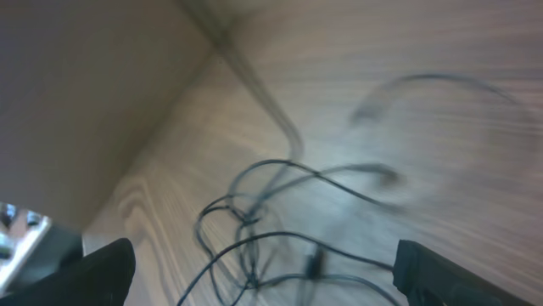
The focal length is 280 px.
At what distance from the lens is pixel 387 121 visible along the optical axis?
0.300 metres

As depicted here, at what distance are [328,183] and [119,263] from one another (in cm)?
25.2

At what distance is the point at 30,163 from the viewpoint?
0.658m

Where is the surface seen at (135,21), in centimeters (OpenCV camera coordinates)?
(-34.7, -34.0, 70.9)

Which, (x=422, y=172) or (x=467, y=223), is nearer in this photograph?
(x=467, y=223)

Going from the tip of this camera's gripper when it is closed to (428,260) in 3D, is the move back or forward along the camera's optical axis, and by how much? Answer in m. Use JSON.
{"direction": "back", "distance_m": 0.017}

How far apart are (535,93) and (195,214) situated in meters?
0.432

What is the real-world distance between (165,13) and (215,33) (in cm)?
15.0

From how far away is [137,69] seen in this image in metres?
0.738

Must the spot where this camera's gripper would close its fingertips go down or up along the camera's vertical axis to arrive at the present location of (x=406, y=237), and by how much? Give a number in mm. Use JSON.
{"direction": "down", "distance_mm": 36}

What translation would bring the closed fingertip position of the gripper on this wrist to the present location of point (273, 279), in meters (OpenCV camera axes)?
(0.005, 0.100, 0.198)

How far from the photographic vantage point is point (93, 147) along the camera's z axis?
72.4cm

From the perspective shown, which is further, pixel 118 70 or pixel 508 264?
pixel 118 70

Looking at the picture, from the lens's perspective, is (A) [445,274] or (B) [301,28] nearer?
(A) [445,274]

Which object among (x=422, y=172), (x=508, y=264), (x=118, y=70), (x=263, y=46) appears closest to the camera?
(x=508, y=264)

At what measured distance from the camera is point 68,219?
731 mm

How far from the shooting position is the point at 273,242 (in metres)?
0.317

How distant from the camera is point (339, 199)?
11.37 inches

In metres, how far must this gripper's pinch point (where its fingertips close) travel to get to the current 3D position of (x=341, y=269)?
0.184

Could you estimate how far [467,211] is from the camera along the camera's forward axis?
0.690 ft

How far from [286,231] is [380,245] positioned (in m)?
0.107

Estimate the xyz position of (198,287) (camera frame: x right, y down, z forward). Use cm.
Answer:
(-9.1, 17.7, 35.8)

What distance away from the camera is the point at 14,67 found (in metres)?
0.602

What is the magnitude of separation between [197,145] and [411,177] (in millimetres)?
424

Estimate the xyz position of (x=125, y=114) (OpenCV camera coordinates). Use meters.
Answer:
(-0.392, -0.104, 0.747)

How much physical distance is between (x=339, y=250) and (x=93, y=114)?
2.331 ft

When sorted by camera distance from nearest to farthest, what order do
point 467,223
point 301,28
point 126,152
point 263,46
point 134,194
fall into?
point 467,223, point 301,28, point 263,46, point 134,194, point 126,152
